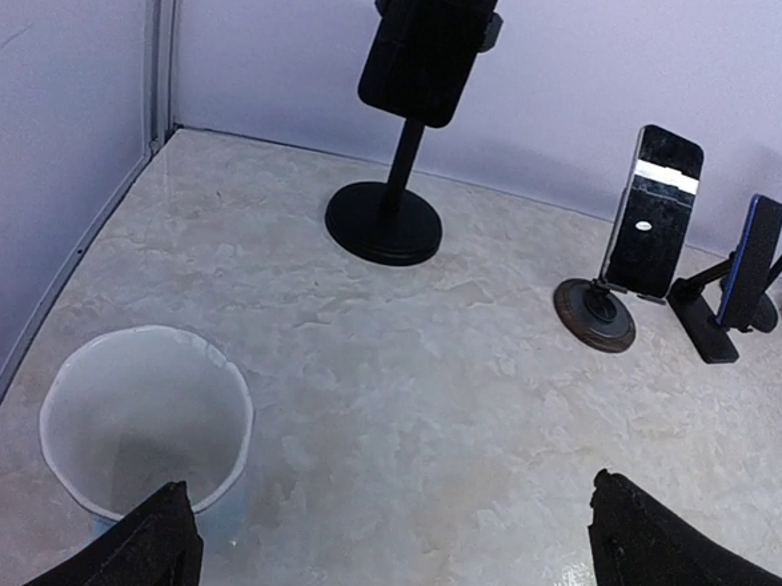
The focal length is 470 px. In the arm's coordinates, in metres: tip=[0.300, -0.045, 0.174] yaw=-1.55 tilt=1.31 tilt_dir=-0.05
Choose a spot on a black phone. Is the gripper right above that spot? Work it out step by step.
Black phone: at (657, 203)
Spot straight below the gripper: below the image
Gap right in the image: about 0.249 m
Gap up in the image: about 0.269 m
Image right, in the arm's axes = (cos(yaw), sin(yaw)) = (cos(-1.55), sin(-1.55)) = (0.021, -1.000)
Image up, in the arm's axes = (-sin(yaw), cos(yaw)) = (1.000, 0.021)
Move = gap right * image right + gap up * image up = 0.249 * (0.021, -1.000) + 0.269 * (1.000, 0.021) = (0.274, -0.243) m
New position = tip + move = (0.300, -0.045) + (0.274, -0.243) = (0.574, -0.288) m
Distance to move = sqrt(0.274^2 + (-0.243)^2) = 0.366 m
Lined up (within 0.02 m)? 0.366 >= 0.02, so no
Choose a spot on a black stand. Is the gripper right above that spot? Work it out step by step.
Black stand: at (384, 224)
Spot straight below the gripper: below the image
Gap right in the image: about 0.036 m
Gap up in the image: about 0.318 m
Image right, in the arm's axes = (cos(yaw), sin(yaw)) = (cos(-1.55), sin(-1.55)) = (0.021, -1.000)
Image up, in the arm's axes = (-sin(yaw), cos(yaw)) = (1.000, 0.021)
Move = gap right * image right + gap up * image up = 0.036 * (0.021, -1.000) + 0.318 * (1.000, 0.021) = (0.319, -0.029) m
New position = tip + move = (0.300, -0.045) + (0.319, -0.029) = (0.619, -0.074) m
Distance to move = sqrt(0.319^2 + (-0.029)^2) = 0.320 m
Lined up (within 0.02 m)? 0.320 >= 0.02, so no
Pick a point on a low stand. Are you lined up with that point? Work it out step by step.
Low stand: at (589, 309)
Spot straight below the gripper: below the image
Gap right in the image: about 0.237 m
Gap up in the image: about 0.256 m
Image right, in the arm's axes = (cos(yaw), sin(yaw)) = (cos(-1.55), sin(-1.55)) = (0.021, -1.000)
Image up, in the arm's axes = (-sin(yaw), cos(yaw)) = (1.000, 0.021)
Move = gap right * image right + gap up * image up = 0.237 * (0.021, -1.000) + 0.256 * (1.000, 0.021) = (0.261, -0.232) m
New position = tip + move = (0.300, -0.045) + (0.261, -0.232) = (0.561, -0.277) m
Distance to move = sqrt(0.261^2 + (-0.232)^2) = 0.349 m
Lined up (within 0.02 m)? 0.349 >= 0.02, so no
